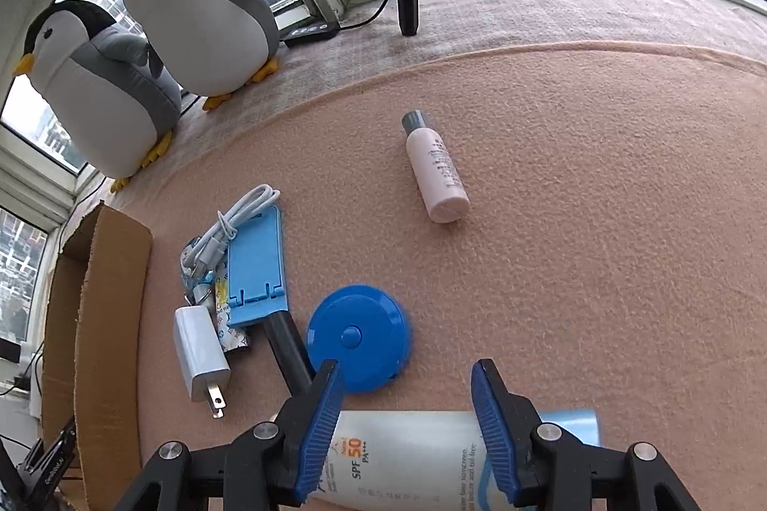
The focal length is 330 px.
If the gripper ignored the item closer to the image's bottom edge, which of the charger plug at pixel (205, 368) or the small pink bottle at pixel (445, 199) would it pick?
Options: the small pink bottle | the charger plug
the small pink bottle
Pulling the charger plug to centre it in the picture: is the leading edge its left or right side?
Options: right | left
right
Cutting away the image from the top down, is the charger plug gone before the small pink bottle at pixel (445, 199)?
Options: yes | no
no
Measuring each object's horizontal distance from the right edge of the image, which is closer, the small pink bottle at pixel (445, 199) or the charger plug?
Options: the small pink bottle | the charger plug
the small pink bottle
